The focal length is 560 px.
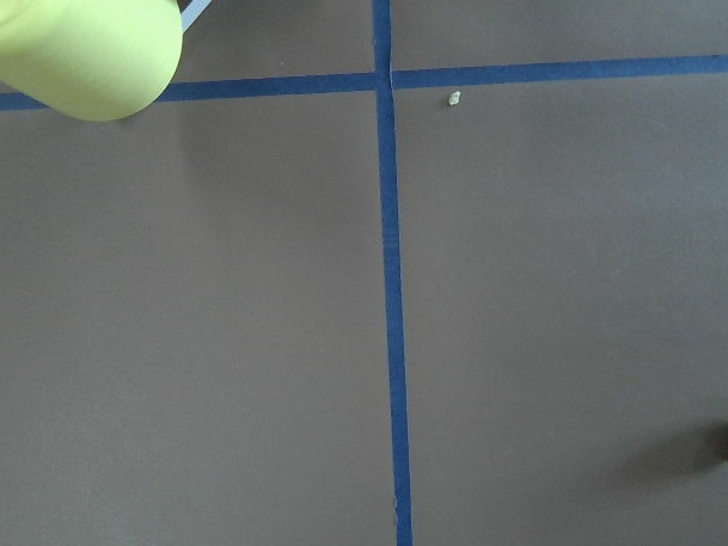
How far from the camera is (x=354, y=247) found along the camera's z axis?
1.062 ft

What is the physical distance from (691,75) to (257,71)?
0.244 metres

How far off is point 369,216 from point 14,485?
27.5 centimetres

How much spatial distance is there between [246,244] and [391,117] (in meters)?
0.110

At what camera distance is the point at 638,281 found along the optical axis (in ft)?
1.076

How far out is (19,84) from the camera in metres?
0.189

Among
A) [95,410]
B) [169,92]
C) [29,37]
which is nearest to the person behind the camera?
[29,37]

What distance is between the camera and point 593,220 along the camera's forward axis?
1.061 ft

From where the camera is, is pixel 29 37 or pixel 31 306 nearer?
pixel 29 37

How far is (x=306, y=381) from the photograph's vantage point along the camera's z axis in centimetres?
33.3

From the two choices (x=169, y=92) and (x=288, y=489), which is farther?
(x=288, y=489)

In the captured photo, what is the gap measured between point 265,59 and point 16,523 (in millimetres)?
322

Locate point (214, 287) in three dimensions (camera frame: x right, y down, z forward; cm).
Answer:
(-8.8, 0.8, 32.5)

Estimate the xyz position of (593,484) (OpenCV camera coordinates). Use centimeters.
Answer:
(14.1, 13.0, 34.2)

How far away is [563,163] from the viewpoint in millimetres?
319

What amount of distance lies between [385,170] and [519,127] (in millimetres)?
79

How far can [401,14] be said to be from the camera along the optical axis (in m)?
0.309

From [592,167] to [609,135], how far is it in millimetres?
20

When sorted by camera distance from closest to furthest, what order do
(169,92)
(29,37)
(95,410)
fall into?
1. (29,37)
2. (169,92)
3. (95,410)

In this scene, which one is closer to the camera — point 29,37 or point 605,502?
point 29,37

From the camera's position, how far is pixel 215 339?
32.9 centimetres

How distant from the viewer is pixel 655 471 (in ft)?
1.122

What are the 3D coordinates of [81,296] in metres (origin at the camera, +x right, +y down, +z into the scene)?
(-0.166, 0.014, 0.325)
